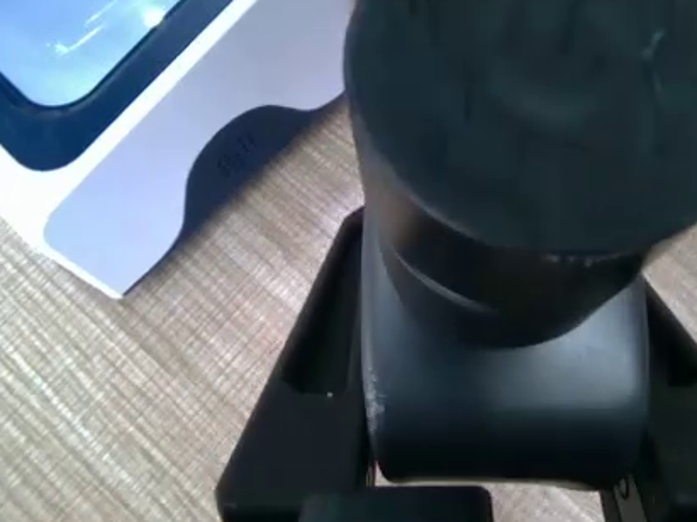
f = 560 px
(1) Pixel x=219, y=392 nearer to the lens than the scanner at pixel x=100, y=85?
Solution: No
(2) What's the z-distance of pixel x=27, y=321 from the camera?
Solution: 0.184 meters
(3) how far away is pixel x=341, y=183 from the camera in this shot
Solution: 0.183 meters
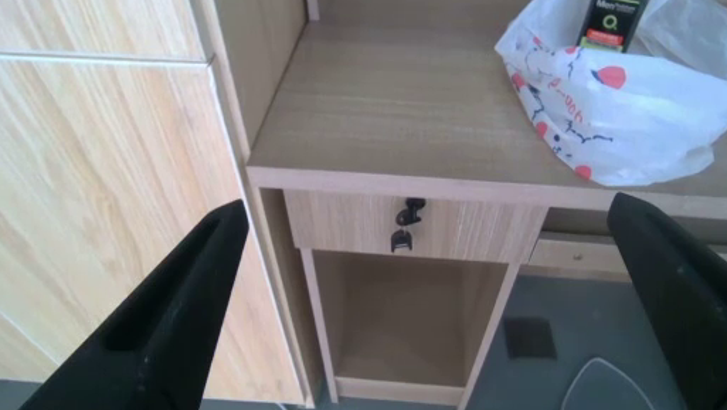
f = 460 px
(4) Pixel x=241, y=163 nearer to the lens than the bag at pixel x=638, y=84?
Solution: No
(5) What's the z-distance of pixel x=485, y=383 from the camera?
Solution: 1.019 meters
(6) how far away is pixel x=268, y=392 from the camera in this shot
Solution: 0.903 meters
